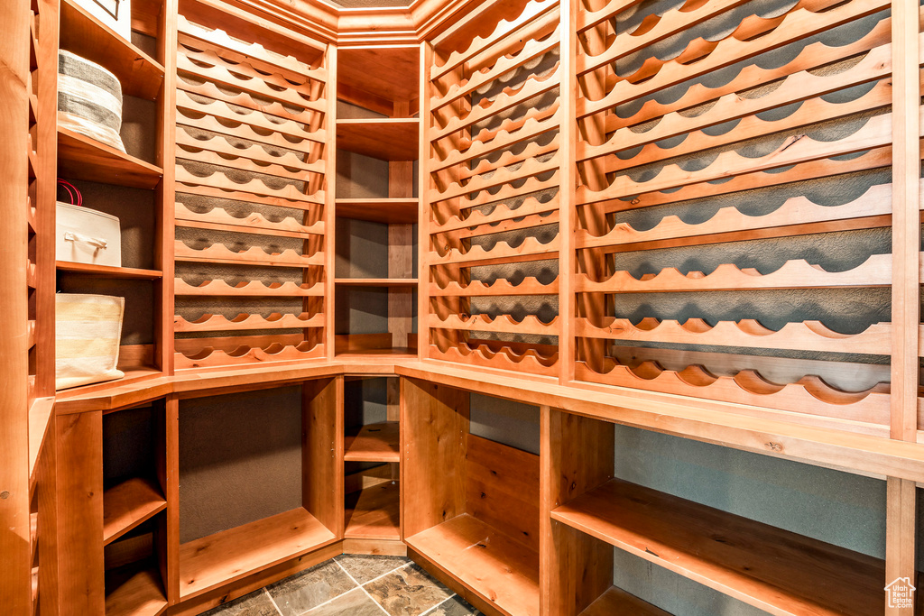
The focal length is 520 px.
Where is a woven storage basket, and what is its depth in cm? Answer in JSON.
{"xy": [88, 100], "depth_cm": 157.8}
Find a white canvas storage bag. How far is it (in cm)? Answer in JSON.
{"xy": [87, 339], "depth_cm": 158.4}
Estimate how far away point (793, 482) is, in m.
1.420
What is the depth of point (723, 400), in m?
1.307
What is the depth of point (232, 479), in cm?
220.9
